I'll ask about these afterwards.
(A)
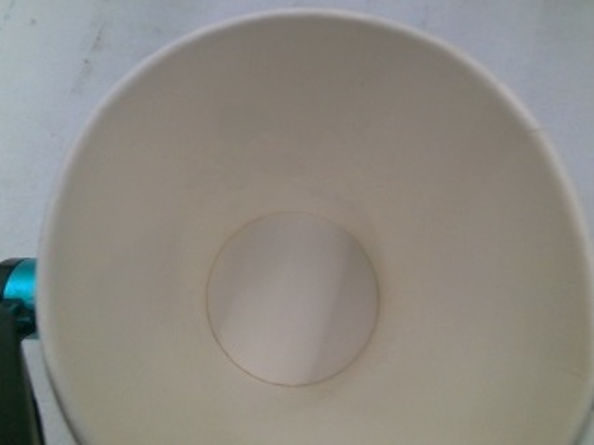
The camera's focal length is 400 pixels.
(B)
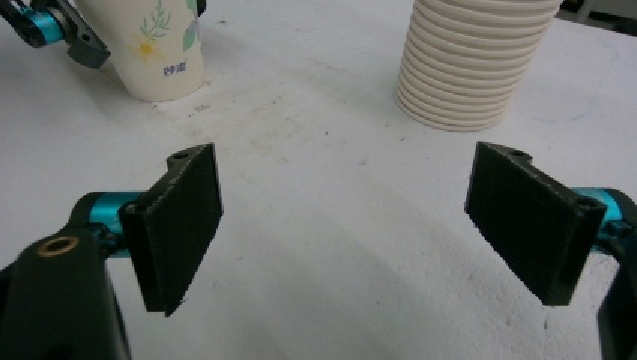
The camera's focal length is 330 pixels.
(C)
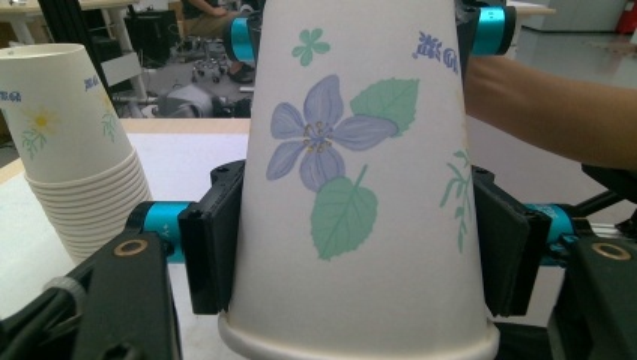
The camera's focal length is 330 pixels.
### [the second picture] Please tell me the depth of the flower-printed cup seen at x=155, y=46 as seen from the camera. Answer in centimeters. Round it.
That's 19 cm.

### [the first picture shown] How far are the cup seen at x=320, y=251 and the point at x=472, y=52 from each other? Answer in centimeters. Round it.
My estimate is 10 cm.

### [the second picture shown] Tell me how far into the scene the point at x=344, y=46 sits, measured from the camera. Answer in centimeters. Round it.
It's about 28 cm away.

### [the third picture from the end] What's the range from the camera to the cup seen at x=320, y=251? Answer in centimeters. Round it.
Its depth is about 13 cm.

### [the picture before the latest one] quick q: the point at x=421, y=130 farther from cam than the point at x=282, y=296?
yes

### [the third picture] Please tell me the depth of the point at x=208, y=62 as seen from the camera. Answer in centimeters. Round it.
The camera is 325 cm from the point at x=208, y=62.

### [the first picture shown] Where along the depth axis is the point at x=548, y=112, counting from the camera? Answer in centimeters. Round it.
That's 15 cm.

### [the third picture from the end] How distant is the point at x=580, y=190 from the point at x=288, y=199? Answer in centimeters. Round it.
They're about 11 cm apart.

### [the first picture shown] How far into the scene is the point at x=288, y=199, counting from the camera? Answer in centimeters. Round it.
11 cm from the camera.

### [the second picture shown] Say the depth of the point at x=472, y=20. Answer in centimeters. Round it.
It's roughly 15 cm from the lens.

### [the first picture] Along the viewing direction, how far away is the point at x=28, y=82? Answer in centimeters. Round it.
Its depth is about 14 cm.

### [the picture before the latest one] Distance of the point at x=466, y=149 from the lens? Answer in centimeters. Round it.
About 19 cm.

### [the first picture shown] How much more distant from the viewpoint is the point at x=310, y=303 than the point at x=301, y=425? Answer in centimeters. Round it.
About 4 cm.

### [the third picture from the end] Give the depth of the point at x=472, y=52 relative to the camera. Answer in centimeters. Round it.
Roughly 16 cm.

